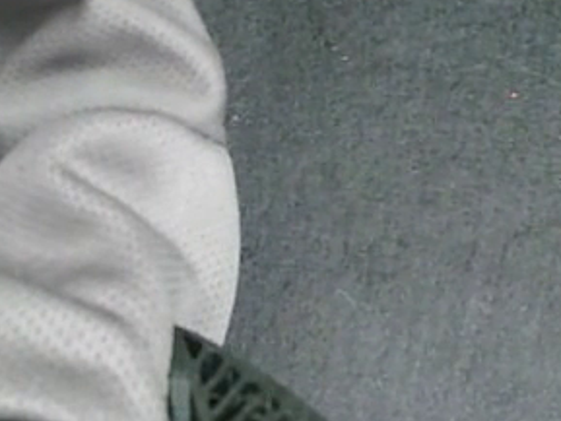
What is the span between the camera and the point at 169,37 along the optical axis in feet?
0.485

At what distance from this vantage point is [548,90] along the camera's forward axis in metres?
0.218

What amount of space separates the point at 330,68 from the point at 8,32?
79mm

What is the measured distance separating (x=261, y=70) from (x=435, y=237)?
0.060 meters

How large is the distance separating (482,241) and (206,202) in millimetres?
103

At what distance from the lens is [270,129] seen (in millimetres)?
207

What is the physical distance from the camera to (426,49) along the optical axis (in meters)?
0.210

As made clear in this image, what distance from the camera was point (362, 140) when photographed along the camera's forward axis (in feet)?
0.695

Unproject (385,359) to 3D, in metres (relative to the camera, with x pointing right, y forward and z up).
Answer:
(0.026, 0.226, -0.037)

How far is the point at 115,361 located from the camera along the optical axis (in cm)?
10.9

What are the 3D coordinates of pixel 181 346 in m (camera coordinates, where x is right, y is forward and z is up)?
(-0.014, 0.121, -0.019)

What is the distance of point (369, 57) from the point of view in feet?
0.681

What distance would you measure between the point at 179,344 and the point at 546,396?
14.5cm

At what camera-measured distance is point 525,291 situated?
0.751 ft

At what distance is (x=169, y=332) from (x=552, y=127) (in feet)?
0.432

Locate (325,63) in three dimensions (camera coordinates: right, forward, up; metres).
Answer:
(0.010, 0.206, 0.034)

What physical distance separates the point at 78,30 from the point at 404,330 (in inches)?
4.65

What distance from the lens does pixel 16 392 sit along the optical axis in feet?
0.342
